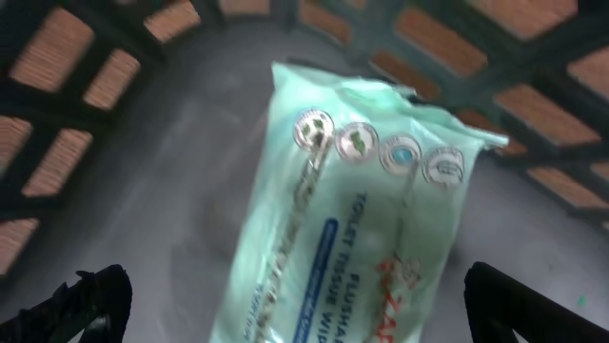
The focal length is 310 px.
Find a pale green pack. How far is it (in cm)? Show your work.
Location: (366, 163)
Opposite edges: (250, 201), (450, 246)
Apparent size = sqrt((450 - 250)^2 + (246 - 201)^2) = 205 px
Actual size: about 7.0 cm
Distance = focal length * actual size / apparent size = 310 * 7.0 / 205 = 10.6 cm
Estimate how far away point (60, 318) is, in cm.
6.5
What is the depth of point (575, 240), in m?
0.123
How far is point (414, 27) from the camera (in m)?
0.081
